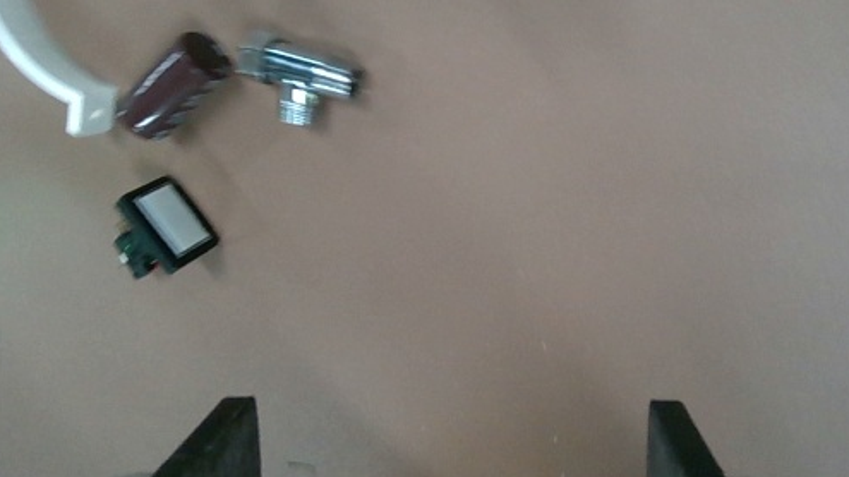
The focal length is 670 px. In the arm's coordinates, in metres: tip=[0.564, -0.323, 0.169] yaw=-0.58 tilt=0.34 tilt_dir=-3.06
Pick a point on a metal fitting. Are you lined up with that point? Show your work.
Metal fitting: pixel (307, 74)
Spot straight below the gripper: (568, 211)
Gap right in the image: about -0.123 m
Gap up in the image: about 0.067 m
Image right, in the arm's axes = (cos(yaw), sin(yaw)) = (cos(-0.58), sin(-0.58)) = (0.836, -0.548)
Image up, in the arm's axes = (-sin(yaw), cos(yaw)) = (0.548, 0.836)
Move = gap right * image right + gap up * image up = -0.123 * (0.836, -0.548) + 0.067 * (0.548, 0.836) = (-0.066, 0.123) m
New position = tip + move = (0.564, -0.323) + (-0.066, 0.123) = (0.498, -0.200) m
Distance to move = sqrt((-0.066)^2 + 0.123^2) = 0.140 m
Lined up (within 0.02 m)? 0.140 >= 0.02, so no
